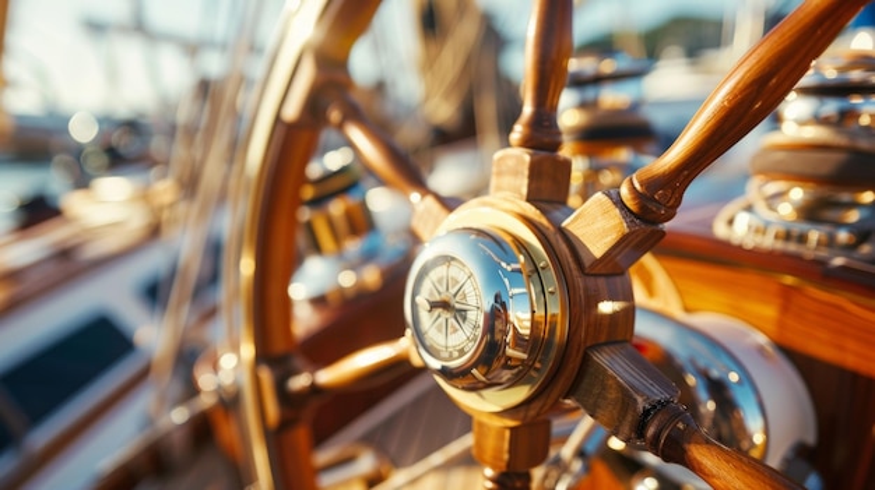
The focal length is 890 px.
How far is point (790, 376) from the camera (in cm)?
68.5
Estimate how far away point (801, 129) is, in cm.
69.0
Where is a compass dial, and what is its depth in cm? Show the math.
Pixel: (447, 309)
Opposite edges: (443, 256), (452, 360)
Apparent span = √((452 - 443)² + (360 - 256)²) = 104 px
Real span ≈ 6.4 cm
Depth = focal length · real span / apparent span = 890 · 6.4 / 104 = 54.8 cm
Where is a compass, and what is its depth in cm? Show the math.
Pixel: (477, 306)
Opposite edges: (463, 212), (488, 387)
Apparent span = √((488 - 463)² + (387 - 212)²) = 177 px
Real span ≈ 10.4 cm
Depth = focal length · real span / apparent span = 890 · 10.4 / 177 = 52.3 cm
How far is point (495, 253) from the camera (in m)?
0.52
